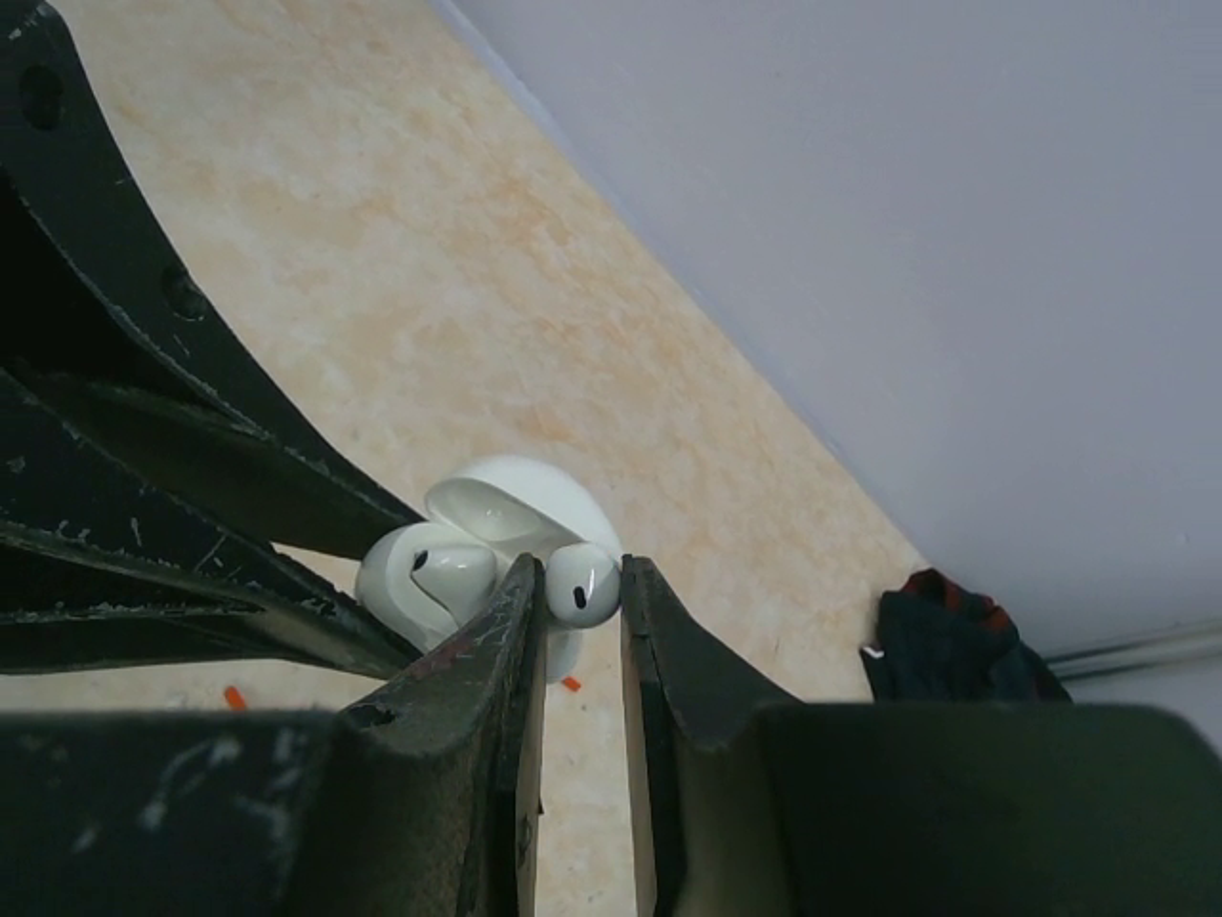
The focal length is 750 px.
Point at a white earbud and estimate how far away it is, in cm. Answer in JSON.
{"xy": [583, 574], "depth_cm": 14.1}
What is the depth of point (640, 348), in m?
0.650
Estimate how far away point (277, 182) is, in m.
0.494
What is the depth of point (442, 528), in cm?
14.6
